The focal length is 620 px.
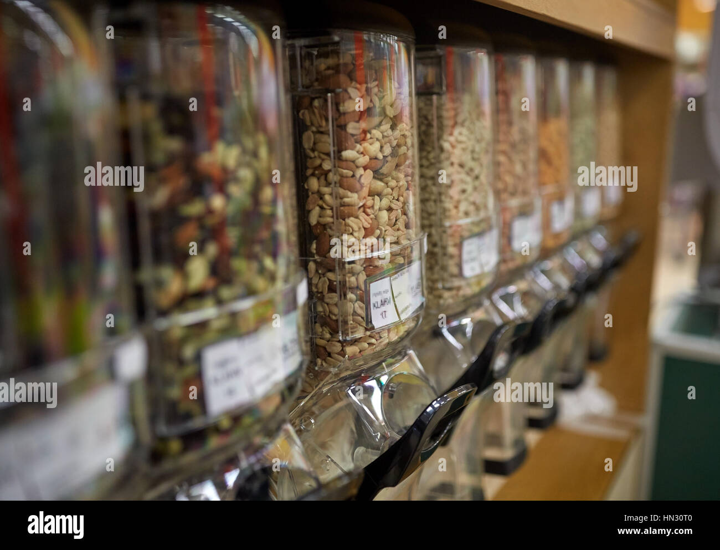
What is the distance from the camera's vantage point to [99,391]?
0.29 meters

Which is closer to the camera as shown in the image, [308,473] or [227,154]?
[227,154]

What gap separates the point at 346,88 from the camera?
1.60 feet

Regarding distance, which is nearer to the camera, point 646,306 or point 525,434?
point 525,434

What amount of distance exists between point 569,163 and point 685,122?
0.71 m

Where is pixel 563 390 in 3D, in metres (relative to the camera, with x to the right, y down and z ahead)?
(0.44, 0.25, 1.33)

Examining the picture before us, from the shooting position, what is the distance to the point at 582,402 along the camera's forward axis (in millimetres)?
1369

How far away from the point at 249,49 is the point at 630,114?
1.29 m

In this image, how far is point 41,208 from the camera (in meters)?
0.27

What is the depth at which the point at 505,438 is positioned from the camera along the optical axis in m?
0.92

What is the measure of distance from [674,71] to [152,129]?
1379 millimetres

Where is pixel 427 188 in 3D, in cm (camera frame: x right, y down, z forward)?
(7, -9, 67)

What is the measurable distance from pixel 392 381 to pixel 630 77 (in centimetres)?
114

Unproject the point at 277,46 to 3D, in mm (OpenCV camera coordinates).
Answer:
(-53, -145, 394)

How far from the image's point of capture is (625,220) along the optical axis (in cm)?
143

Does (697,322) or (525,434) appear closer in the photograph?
(525,434)

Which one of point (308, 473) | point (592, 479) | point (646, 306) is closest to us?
point (308, 473)

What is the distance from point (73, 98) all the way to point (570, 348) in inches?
45.2

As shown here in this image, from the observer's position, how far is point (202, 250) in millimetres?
331

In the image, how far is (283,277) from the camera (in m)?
0.39

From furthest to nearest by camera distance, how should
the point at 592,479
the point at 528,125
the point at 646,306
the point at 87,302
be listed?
the point at 646,306 → the point at 592,479 → the point at 528,125 → the point at 87,302

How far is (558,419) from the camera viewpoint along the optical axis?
1320 millimetres
